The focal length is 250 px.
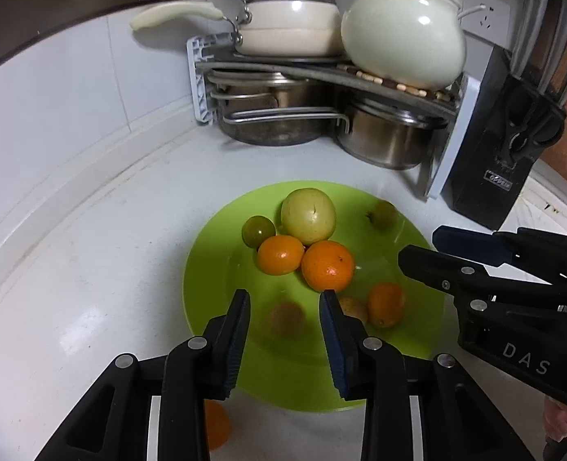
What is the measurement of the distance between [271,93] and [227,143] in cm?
11.7

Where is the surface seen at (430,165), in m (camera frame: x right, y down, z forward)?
(0.239, -0.107, 0.349)

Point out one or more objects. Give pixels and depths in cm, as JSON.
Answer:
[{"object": "rack", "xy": [328, 74], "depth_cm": 24.2}, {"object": "white counter", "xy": [83, 282], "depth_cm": 19.6}, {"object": "blurry brownish fruit", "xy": [285, 318], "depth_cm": 17.4}, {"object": "small green fruit", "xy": [258, 231], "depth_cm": 21.2}, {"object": "big yellow-green apple", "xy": [308, 215], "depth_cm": 20.1}, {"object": "green plate", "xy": [222, 265], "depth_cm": 20.4}]

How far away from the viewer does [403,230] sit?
0.228 meters

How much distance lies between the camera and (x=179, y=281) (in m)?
0.206

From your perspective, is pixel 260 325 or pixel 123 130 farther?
pixel 123 130

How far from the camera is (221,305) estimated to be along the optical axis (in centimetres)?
17.8

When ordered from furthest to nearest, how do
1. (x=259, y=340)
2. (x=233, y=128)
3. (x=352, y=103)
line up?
1. (x=233, y=128)
2. (x=352, y=103)
3. (x=259, y=340)

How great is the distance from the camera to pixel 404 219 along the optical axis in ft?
0.766

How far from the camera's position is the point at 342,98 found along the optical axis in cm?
31.8

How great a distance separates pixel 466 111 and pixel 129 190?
411mm

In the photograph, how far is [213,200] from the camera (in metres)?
0.279

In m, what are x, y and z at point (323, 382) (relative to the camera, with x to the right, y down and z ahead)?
(0.026, 0.098, 0.140)

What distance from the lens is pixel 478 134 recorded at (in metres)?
0.215

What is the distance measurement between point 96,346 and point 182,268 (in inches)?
4.45

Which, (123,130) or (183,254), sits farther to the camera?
(123,130)

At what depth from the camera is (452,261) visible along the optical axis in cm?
10.3

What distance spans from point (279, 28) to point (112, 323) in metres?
0.376
